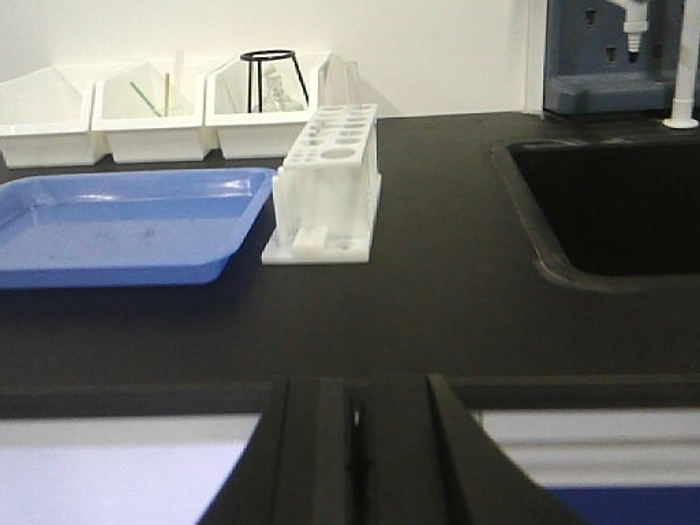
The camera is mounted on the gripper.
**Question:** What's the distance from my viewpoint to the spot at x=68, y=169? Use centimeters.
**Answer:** 95.1

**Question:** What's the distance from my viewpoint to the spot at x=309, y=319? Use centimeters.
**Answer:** 51.6

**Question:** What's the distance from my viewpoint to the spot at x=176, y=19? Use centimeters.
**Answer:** 107.7

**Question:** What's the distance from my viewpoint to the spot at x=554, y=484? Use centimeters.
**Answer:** 48.5

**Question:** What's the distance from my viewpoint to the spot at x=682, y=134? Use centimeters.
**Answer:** 90.7

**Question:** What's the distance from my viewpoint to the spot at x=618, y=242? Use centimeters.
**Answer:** 94.8

